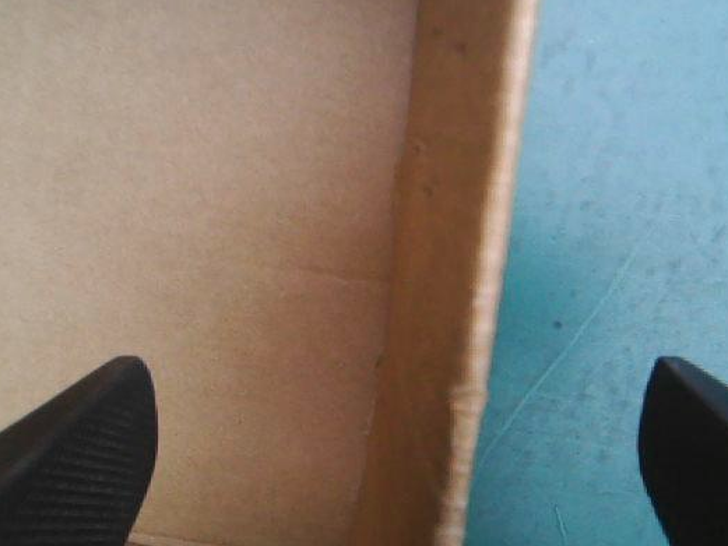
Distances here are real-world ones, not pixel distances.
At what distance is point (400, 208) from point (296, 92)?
0.041 meters

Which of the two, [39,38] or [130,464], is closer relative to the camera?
[130,464]

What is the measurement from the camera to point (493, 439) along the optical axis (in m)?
0.191

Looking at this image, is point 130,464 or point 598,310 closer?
point 130,464

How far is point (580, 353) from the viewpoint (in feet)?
0.607

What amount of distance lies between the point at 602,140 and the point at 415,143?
0.051 meters

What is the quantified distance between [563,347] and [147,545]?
128 mm

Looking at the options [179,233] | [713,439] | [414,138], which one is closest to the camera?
[713,439]

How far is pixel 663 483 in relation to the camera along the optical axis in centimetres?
11.5

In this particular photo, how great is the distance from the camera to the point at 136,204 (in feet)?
0.618

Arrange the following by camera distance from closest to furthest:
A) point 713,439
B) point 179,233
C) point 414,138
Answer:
point 713,439 < point 414,138 < point 179,233

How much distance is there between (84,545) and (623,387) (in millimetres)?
137

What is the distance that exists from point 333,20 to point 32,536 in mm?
135

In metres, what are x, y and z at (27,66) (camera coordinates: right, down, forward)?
(-0.089, -0.055, 0.185)

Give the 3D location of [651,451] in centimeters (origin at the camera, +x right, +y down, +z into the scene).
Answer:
(4.9, 3.0, 11.9)

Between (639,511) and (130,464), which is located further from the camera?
(639,511)

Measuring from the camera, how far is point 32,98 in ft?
0.610

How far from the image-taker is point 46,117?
0.186 meters

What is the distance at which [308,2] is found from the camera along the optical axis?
17.6 cm

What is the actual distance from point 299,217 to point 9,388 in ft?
0.311

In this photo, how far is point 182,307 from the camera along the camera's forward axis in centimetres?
19.2

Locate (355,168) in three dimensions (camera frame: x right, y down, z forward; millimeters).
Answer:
(-2, -28, 181)

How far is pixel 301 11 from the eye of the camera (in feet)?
0.579
